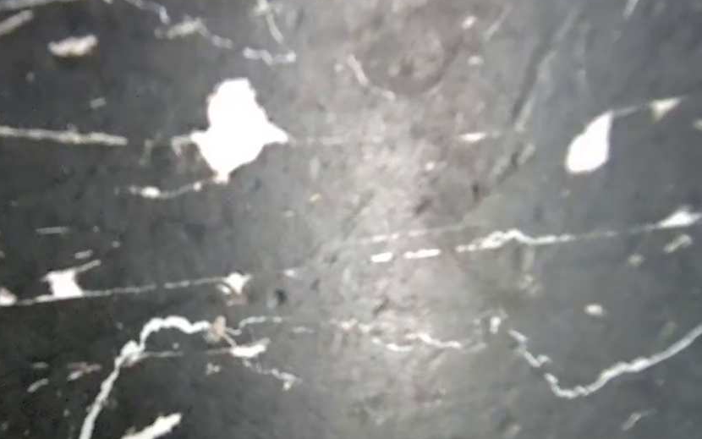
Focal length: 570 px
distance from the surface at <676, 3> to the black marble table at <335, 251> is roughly 52 millimeters
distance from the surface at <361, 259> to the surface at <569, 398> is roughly 45 millimeters
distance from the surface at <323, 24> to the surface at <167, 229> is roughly 31 millimeters
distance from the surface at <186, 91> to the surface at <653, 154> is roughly 68 millimeters
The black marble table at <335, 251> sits 84 millimeters from the camera.
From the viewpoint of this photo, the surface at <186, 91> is 72 millimeters away.
